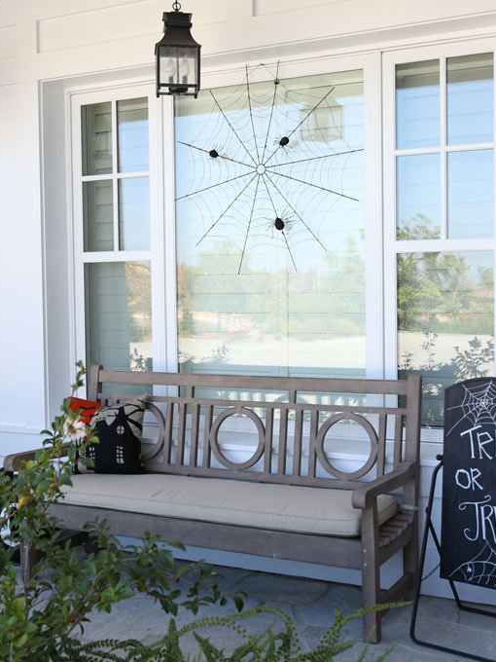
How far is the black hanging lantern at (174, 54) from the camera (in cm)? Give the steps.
Opposite edges: (177, 0), (177, 95)
Physical span ≈ 39.1 cm
Span in pixels = 95 - 0 = 95 px
Focal length ≈ 810 px
Distance from the camera = focal length · physical span / span in pixels = 810 · 39.1 / 95 = 333.4 cm
